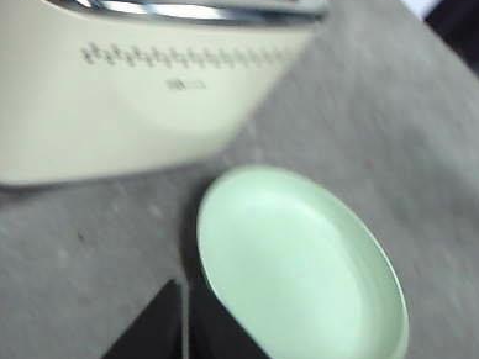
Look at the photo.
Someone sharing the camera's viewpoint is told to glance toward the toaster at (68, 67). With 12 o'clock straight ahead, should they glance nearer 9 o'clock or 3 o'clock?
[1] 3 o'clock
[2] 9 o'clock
[2]

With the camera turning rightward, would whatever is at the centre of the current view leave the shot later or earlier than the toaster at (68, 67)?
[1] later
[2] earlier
[1]

